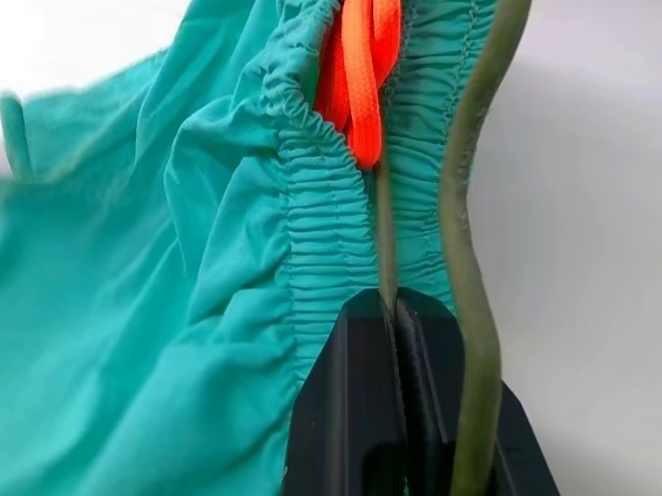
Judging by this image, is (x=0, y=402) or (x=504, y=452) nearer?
(x=504, y=452)

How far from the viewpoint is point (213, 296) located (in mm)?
113

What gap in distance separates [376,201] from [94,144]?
0.182 meters

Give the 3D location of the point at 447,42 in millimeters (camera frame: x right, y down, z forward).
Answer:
(27, -48, 108)

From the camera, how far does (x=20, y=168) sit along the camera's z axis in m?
0.234

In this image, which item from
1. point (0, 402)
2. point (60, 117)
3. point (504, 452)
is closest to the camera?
point (504, 452)

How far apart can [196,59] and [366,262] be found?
0.159 metres

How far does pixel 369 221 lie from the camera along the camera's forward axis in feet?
0.336

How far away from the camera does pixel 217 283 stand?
0.113 metres

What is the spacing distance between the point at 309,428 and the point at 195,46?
0.198m

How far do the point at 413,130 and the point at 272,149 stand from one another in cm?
3.4

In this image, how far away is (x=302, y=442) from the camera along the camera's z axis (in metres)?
0.060

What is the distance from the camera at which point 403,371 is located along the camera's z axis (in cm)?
7.2

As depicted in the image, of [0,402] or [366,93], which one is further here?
[0,402]

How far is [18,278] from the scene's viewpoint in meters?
0.213

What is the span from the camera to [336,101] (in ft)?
0.348

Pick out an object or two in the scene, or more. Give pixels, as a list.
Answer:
- thin olive wire hanger (454, 212)

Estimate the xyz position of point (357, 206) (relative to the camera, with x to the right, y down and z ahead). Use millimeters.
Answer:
(6, -9, 102)
